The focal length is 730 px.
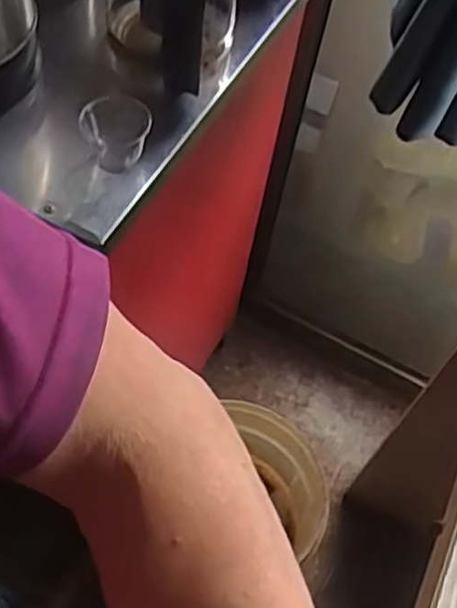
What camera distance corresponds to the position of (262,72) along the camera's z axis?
3.359ft

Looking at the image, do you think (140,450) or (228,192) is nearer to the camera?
(140,450)

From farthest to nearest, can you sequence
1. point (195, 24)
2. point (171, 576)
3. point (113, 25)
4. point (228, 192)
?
point (228, 192)
point (113, 25)
point (195, 24)
point (171, 576)

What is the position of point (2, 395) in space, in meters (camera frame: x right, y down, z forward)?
(-0.079, 0.032, 0.246)

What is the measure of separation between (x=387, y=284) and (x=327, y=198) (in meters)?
0.185

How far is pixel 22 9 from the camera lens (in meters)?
0.571

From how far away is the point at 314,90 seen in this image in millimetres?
1199

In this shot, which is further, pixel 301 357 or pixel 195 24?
pixel 301 357

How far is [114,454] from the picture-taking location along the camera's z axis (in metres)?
0.269

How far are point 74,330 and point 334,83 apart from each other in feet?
3.237

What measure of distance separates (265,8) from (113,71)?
5.81 inches

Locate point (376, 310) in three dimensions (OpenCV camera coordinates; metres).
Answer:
(0.261, 0.016, 1.321)

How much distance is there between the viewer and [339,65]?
4.028 ft

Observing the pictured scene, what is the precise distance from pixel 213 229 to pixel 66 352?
40.34 inches

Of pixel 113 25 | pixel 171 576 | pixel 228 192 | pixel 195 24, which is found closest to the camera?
pixel 171 576

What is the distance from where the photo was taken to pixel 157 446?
0.899 feet

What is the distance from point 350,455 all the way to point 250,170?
0.514 m

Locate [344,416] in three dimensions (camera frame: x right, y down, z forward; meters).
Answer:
(0.207, 0.204, 1.303)

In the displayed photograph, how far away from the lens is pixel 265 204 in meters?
1.180

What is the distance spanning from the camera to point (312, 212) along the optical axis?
1350 mm

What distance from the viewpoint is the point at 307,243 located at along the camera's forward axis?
1383 millimetres

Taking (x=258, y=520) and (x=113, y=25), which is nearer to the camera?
(x=258, y=520)

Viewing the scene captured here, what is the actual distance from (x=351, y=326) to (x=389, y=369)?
0.116 meters
